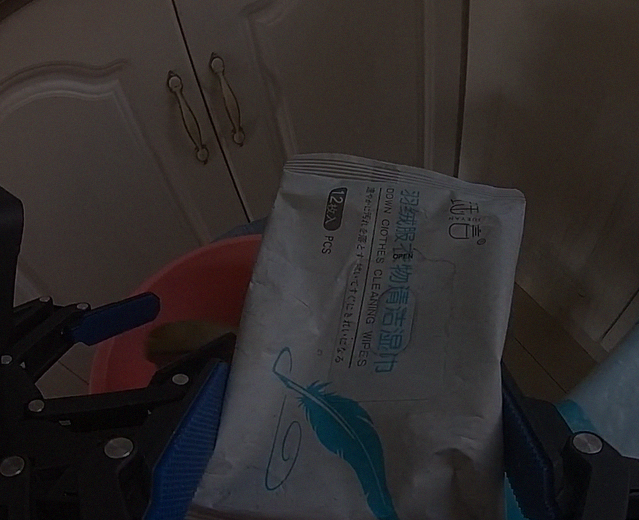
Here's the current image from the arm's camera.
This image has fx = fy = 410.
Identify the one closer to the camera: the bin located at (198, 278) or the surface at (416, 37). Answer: The bin located at (198, 278).
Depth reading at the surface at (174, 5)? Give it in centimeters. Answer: 35.2 cm.
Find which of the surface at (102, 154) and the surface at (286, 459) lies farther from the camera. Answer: The surface at (102, 154).
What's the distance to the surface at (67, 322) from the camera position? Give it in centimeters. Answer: 18.1 cm.
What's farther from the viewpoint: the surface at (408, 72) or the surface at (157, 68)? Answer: The surface at (408, 72).
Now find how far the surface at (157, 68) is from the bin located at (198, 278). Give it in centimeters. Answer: 24.9 cm.
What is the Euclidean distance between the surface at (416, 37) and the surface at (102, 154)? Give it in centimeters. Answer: 45.4 cm.
